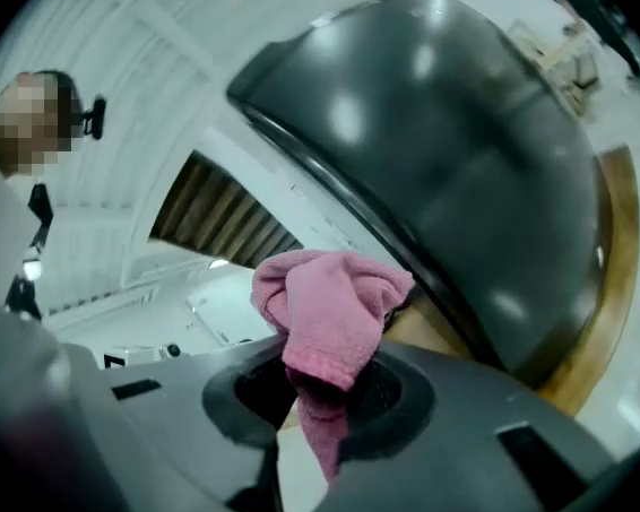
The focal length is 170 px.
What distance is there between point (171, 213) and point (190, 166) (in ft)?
2.077

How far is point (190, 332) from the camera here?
2420 mm

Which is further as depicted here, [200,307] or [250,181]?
[200,307]

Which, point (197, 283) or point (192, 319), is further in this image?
point (197, 283)

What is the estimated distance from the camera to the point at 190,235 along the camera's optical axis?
6.760ft

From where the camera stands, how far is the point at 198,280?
326.2cm

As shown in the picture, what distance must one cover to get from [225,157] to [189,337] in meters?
2.924

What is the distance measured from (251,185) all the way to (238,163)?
8.84 inches

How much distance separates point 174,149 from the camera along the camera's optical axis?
111.0 cm

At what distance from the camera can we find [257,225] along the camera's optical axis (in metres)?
2.536

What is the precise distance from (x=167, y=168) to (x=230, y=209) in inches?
39.55

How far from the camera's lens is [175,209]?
1672 millimetres

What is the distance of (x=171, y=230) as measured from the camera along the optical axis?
181.9cm

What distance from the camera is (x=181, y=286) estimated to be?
285.6cm

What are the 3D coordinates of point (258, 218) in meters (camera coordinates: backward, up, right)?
(-2.487, 0.570, -0.946)

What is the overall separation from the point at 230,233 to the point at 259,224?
0.494m

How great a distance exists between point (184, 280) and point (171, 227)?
5.711ft

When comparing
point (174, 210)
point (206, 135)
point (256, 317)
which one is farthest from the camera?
point (256, 317)

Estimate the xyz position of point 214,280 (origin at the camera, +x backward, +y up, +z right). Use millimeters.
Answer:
(-3608, -600, -2475)

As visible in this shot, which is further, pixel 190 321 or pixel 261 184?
pixel 190 321

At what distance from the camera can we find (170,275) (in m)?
2.445

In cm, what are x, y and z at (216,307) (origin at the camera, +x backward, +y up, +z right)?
(-319.3, -110.9, -216.7)

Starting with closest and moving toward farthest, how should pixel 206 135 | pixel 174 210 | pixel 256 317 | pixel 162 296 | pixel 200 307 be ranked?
pixel 206 135, pixel 174 210, pixel 162 296, pixel 200 307, pixel 256 317
